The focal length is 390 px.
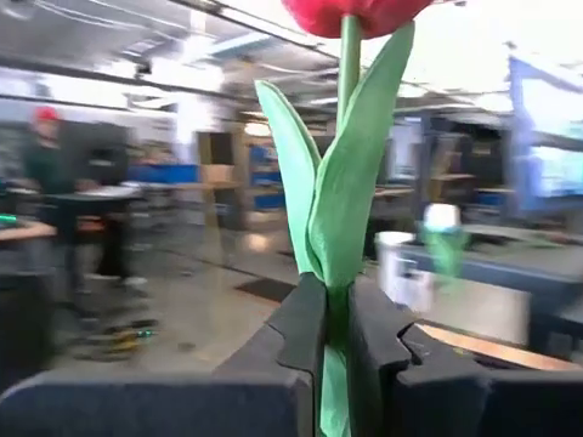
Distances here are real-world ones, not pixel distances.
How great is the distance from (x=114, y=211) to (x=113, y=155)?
17.68 inches

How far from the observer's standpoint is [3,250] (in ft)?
8.125

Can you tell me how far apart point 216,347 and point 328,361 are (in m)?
2.720

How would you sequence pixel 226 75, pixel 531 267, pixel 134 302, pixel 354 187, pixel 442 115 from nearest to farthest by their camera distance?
pixel 354 187, pixel 531 267, pixel 442 115, pixel 134 302, pixel 226 75

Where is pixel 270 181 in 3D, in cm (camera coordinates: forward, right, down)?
(586.3, -31.7, -54.8)

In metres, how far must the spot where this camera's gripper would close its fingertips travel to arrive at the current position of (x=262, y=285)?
3.857

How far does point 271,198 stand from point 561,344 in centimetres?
518.1

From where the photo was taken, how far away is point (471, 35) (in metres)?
3.794

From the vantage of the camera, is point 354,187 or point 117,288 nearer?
point 354,187

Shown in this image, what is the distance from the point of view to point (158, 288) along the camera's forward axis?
3809mm

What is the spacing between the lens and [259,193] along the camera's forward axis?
5.797m

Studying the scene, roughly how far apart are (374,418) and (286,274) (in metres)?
4.179

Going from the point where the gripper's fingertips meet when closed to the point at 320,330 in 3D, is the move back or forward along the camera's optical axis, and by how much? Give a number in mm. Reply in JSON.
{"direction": "back", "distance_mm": 36}

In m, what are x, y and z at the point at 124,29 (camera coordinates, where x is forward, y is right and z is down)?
(4.504, -1.920, -2.170)

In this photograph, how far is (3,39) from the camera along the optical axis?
166.49 inches

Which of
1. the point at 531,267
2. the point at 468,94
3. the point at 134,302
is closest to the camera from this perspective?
the point at 531,267

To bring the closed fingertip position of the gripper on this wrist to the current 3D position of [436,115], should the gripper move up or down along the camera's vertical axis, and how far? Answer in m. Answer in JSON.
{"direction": "up", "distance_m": 0.310}

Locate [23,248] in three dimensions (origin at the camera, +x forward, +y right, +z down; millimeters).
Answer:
(2521, -1735, 193)

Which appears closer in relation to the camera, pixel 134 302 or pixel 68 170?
pixel 68 170

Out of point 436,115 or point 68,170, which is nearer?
point 436,115

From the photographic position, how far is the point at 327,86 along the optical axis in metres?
5.621

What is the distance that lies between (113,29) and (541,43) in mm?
4472

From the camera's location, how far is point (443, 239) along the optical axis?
589 millimetres

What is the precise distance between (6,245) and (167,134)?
2896 millimetres

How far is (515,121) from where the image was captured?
926 mm

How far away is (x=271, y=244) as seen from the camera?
17.814ft

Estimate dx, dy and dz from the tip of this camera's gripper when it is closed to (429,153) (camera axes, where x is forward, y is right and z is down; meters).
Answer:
(1.028, 0.388, -0.208)
